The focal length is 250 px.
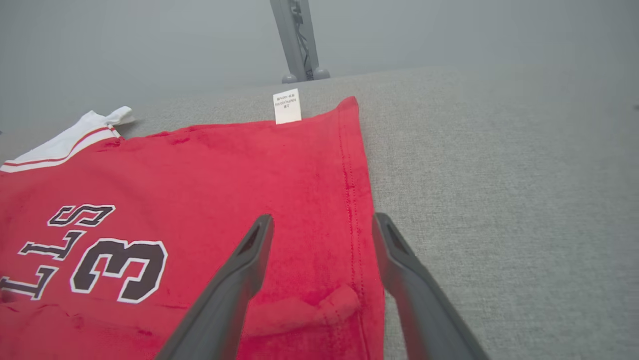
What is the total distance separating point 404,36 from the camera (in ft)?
1.636

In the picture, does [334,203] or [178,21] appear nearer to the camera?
[334,203]

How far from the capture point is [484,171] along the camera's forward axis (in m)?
0.174

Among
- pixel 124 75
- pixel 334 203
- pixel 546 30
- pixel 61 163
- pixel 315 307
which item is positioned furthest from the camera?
pixel 124 75

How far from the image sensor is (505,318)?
12.2 centimetres

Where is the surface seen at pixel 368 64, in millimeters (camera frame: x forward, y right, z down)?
(553, 109, -303)

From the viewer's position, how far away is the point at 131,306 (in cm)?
14.4

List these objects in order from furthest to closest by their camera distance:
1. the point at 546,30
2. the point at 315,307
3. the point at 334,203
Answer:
the point at 546,30
the point at 334,203
the point at 315,307

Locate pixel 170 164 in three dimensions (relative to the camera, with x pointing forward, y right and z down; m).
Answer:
(0.222, -0.136, -0.031)

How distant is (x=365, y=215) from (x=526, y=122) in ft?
0.553

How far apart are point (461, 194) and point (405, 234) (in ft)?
0.166

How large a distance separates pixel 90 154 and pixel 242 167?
0.584 ft

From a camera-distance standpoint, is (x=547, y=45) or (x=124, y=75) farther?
(x=124, y=75)

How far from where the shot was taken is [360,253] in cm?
14.3

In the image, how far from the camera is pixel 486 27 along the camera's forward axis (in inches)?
18.57

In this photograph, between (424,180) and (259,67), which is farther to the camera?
(259,67)

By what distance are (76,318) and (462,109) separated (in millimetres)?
328

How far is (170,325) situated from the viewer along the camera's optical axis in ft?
0.436

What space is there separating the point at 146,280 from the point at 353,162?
15.5 cm

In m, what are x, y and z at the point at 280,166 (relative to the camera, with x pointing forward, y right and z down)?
(0.196, -0.031, -0.026)

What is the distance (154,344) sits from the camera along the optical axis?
13.0 centimetres

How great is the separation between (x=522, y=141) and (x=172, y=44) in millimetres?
654

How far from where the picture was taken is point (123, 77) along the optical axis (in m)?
0.587
